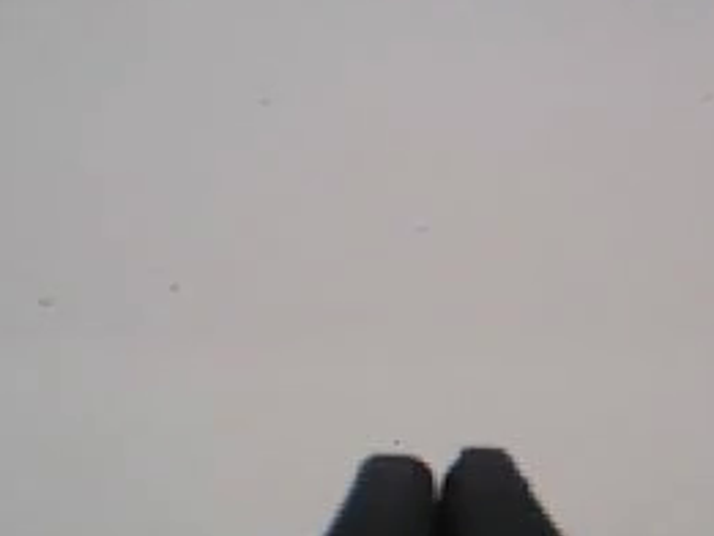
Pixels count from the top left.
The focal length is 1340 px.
depth order point x=458, y=397 vs point x=417, y=170 - farther: Point x=417, y=170
depth order point x=190, y=108 vs point x=570, y=523 - farther: Point x=190, y=108
point x=28, y=425 depth: 408 mm
point x=45, y=463 depth from viewpoint: 395 mm
straight-line distance point x=190, y=108 to point x=417, y=170: 110 mm
lens-to-point x=709, y=408 distance: 402 mm
